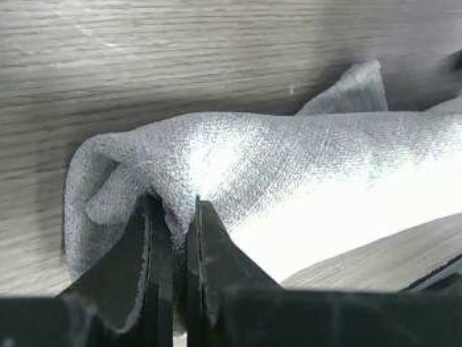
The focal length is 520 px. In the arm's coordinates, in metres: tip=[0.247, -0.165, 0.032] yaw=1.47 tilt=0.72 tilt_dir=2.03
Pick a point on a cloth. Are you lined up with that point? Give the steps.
Cloth: pixel (309, 186)
Spot straight below the gripper: (136, 174)
Offset right in the image: about 0.045 m
Offset up in the image: about -0.005 m
Image right, in the arm's axes = (cos(yaw), sin(yaw)) = (cos(1.47), sin(1.47)) = (0.101, 0.995)
Image up, in the arm's axes = (-sin(yaw), cos(yaw)) = (-0.995, 0.101)
Move = offset right * image right + offset up * image up = 0.045 * (0.101, 0.995) + (-0.005) * (-0.995, 0.101) = (0.010, 0.044) m
New position = tip + move = (0.247, -0.165) + (0.010, 0.044) = (0.257, -0.121) m
Length of the move = sqrt(0.010^2 + 0.044^2) = 0.045 m
Lined up (within 0.02 m)? 0.045 >= 0.02, so no
